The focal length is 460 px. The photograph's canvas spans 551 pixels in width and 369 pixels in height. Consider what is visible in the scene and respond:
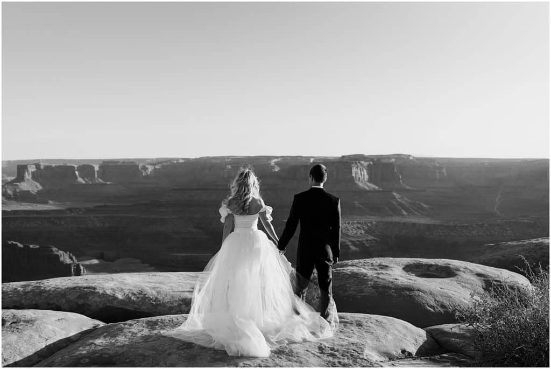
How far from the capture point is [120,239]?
46219 millimetres

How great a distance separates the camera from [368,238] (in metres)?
41.0

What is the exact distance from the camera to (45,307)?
7.03 meters

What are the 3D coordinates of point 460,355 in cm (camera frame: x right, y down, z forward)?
(196, 181, 484)

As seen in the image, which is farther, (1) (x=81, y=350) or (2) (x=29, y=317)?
(2) (x=29, y=317)

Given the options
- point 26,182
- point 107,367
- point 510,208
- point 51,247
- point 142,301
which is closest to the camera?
point 107,367

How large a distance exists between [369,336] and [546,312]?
1.73m

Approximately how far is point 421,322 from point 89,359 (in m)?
4.90

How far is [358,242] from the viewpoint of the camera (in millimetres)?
39656

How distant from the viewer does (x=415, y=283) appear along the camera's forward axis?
8.02 metres

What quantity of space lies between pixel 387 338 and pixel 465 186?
69.0 metres

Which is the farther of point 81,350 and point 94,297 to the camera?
point 94,297

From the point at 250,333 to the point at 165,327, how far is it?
1.39 metres

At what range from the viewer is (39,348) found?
5.02 m

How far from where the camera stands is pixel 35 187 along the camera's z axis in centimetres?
7500

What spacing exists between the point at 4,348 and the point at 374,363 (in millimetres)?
3899

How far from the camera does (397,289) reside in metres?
7.77

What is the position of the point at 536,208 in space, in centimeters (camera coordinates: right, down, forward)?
(3228, 300, 5653)

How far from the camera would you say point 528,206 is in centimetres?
5766

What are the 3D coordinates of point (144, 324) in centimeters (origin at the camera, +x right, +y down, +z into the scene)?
(-153, 163, 534)

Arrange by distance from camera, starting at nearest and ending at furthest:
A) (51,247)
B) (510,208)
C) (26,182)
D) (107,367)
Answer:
1. (107,367)
2. (51,247)
3. (510,208)
4. (26,182)

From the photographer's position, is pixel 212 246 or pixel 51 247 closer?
pixel 51 247

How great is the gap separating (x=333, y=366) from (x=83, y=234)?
4703cm
